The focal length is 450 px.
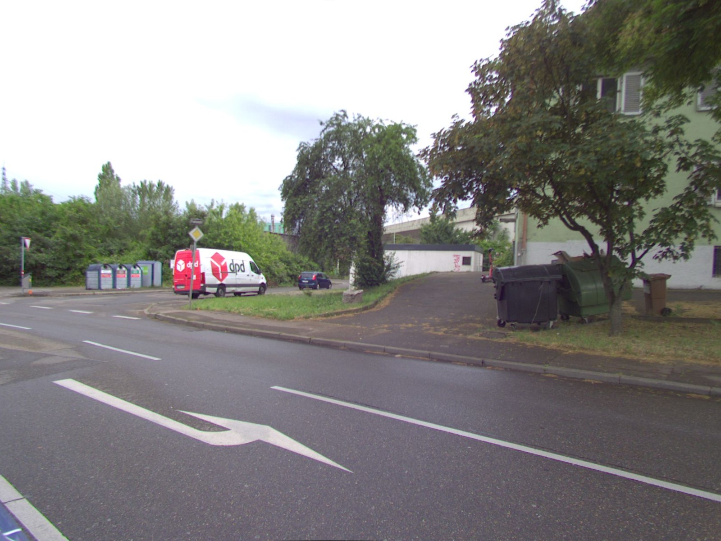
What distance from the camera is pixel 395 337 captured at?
33.4ft

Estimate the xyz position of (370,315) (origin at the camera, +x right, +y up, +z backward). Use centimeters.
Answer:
(28, -128, -1325)

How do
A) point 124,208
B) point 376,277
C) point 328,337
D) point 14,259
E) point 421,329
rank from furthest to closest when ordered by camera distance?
point 124,208 > point 14,259 > point 376,277 > point 421,329 > point 328,337

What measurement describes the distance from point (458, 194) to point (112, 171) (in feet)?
182

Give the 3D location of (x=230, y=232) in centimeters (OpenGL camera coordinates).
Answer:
(-1096, 313, -3730)

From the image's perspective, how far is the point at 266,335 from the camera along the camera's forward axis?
36.2 feet

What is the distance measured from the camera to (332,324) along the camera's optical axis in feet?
39.1

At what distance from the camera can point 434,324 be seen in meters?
11.6

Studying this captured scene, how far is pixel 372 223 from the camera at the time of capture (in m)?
20.4

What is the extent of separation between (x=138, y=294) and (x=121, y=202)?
18234 millimetres

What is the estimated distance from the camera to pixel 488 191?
8.57 metres

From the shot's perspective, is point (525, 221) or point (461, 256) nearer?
point (525, 221)

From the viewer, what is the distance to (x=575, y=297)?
10.3 metres

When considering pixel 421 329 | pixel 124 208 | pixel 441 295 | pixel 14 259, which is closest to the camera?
pixel 421 329

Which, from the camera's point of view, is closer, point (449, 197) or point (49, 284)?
point (449, 197)

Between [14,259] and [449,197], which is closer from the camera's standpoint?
[449,197]

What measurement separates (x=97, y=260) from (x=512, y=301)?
113ft

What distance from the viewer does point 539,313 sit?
10.2 m

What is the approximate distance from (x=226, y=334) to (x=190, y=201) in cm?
3752

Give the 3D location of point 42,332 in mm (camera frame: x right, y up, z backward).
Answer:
(-7838, -1494, -10596)

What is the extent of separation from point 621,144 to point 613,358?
132 inches

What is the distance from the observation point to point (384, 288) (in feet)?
56.8

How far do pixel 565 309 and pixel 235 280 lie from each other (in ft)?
59.8
